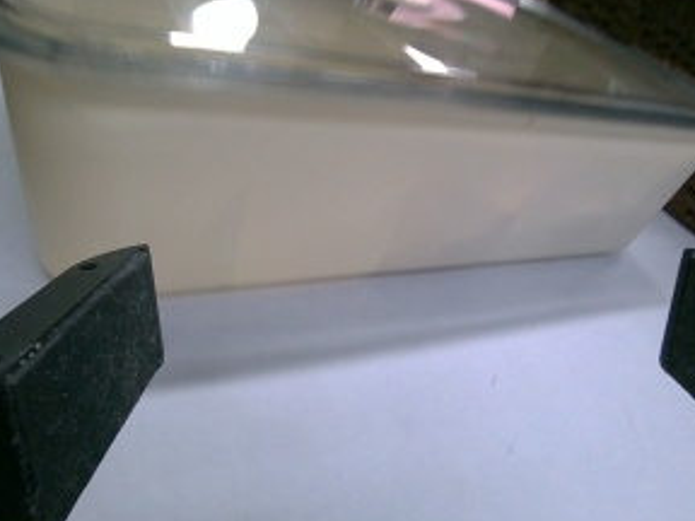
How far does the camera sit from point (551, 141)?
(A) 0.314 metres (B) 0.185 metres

(B)

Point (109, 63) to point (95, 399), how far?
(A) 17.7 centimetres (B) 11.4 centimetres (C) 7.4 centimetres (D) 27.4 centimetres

(C)

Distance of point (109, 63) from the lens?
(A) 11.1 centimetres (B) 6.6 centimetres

(A)

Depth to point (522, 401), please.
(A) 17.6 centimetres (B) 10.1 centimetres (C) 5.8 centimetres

(A)

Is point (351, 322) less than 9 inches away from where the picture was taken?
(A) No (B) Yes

(B)

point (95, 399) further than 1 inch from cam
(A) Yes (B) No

(A)

